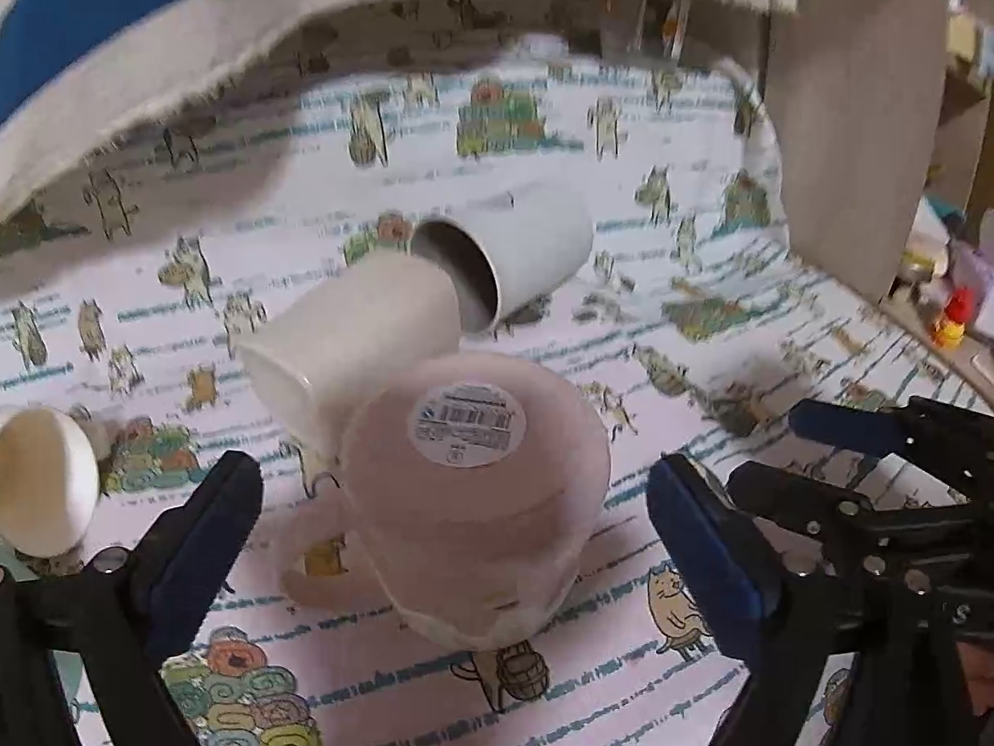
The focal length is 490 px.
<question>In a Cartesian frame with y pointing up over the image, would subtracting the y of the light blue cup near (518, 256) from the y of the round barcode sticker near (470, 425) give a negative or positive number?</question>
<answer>negative</answer>
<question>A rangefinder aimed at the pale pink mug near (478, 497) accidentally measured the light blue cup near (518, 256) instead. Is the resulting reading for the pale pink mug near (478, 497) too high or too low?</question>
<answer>too high</answer>
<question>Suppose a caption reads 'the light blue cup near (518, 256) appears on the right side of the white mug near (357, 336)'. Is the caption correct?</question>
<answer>yes</answer>
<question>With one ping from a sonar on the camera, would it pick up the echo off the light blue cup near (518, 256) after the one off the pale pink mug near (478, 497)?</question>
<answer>yes</answer>
